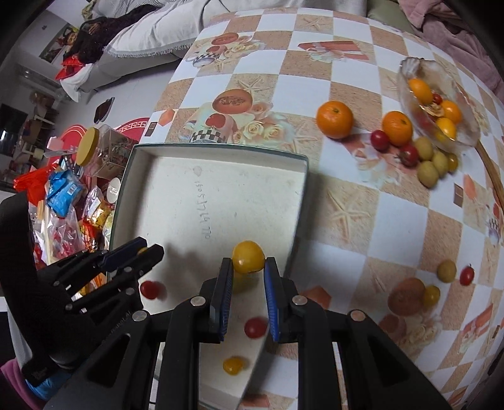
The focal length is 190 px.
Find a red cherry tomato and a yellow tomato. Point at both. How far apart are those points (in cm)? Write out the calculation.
Red cherry tomato: at (256, 326), depth: about 15.7 cm
Yellow tomato: at (247, 256), depth: about 11.3 cm
Difference in the image plane: about 7.8 cm
Depth difference = 15.7 - 11.3 = 4.4 cm
Total distance = sqrt(difference in the image plane^2 + depth difference^2) = sqrt(7.8^2 + 4.4^2) = 9.0 cm
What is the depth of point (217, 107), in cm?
21.7
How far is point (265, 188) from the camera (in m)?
0.186
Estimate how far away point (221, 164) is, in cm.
20.1
